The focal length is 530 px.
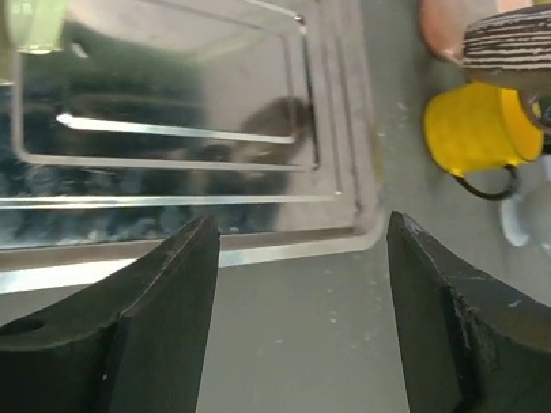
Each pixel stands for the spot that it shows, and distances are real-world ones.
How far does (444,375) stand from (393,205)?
1.283ft

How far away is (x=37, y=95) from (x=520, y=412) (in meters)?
0.281

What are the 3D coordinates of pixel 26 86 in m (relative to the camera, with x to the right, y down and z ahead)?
(-0.130, -0.063, 0.278)

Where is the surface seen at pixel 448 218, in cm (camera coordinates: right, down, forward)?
(17.5, 1.1, 53.2)

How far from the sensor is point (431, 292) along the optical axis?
0.322 ft

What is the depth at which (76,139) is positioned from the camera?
11.51 inches

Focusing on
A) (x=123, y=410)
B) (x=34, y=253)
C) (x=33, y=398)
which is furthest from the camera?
(x=34, y=253)

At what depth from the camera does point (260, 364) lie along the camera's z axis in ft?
1.172

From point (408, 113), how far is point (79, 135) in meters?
0.327

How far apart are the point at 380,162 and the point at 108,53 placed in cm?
25.3

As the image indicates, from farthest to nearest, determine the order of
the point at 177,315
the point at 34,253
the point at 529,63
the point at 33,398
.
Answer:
the point at 529,63, the point at 34,253, the point at 177,315, the point at 33,398

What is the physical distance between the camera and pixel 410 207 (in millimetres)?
491

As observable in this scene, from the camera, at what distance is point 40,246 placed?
0.274 meters

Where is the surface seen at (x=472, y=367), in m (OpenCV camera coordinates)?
(0.028, 0.023, 0.076)

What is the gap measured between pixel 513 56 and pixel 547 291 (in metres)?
0.412

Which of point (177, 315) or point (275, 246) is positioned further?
point (275, 246)

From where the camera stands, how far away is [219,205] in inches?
13.76

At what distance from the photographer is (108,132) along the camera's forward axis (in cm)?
30.5

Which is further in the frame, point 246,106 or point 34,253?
point 246,106

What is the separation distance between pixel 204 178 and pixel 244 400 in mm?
142

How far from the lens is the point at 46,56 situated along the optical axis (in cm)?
28.6

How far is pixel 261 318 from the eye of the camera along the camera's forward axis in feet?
1.190
